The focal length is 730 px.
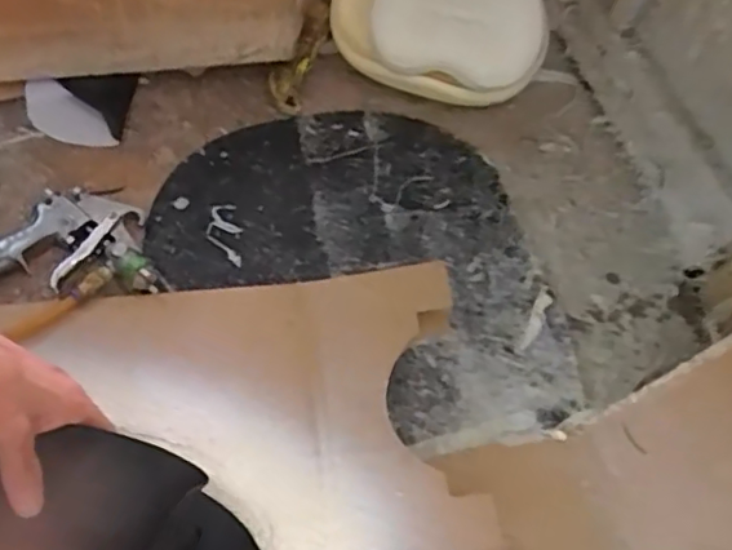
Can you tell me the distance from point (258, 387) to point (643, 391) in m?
0.29

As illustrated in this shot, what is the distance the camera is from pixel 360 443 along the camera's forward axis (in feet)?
1.81

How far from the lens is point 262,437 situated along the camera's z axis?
0.55 metres

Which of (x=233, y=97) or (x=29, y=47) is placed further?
(x=233, y=97)

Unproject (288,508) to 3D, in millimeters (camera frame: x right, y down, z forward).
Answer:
(-58, 171, 526)

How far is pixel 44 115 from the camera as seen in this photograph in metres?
0.72

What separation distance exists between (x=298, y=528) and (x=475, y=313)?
0.792ft

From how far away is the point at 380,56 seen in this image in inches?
28.34

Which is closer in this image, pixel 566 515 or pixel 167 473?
pixel 167 473

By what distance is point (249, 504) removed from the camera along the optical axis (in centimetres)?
52.5

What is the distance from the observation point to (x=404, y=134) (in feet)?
2.48

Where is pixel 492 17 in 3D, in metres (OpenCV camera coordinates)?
(0.118, -0.246, 0.735)

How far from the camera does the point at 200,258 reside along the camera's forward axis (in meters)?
0.65

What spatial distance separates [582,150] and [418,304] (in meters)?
0.27

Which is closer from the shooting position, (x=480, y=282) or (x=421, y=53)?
(x=480, y=282)

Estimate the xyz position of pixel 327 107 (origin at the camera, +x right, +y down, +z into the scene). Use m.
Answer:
(-0.043, -0.169, 0.757)

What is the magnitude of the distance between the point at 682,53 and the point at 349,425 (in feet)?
1.53

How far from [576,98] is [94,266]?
1.719ft

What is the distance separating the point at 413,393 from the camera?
23.52 inches

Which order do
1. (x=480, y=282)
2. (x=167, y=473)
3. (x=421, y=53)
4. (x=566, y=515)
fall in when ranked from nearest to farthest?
(x=167, y=473), (x=566, y=515), (x=480, y=282), (x=421, y=53)

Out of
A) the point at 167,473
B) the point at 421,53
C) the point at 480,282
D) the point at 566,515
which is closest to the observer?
the point at 167,473

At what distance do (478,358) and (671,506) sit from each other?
178 mm

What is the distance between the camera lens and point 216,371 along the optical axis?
58.1 centimetres
